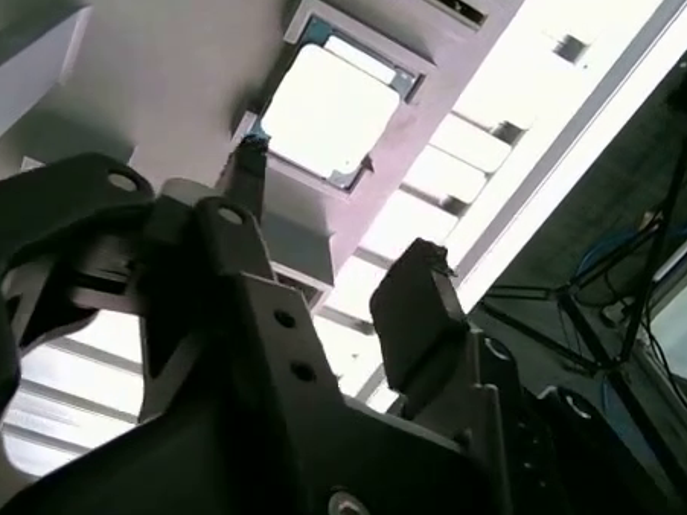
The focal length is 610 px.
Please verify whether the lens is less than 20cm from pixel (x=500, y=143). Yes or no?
No

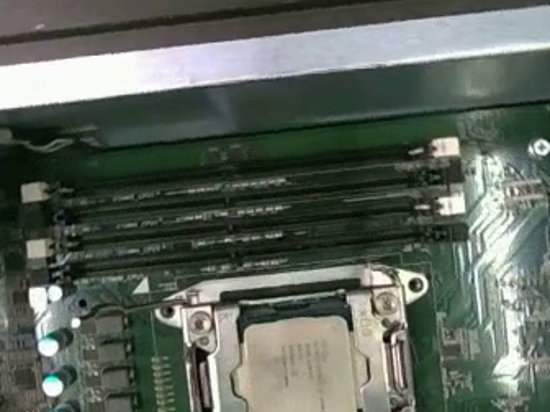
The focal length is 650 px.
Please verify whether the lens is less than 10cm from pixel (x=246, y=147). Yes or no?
No

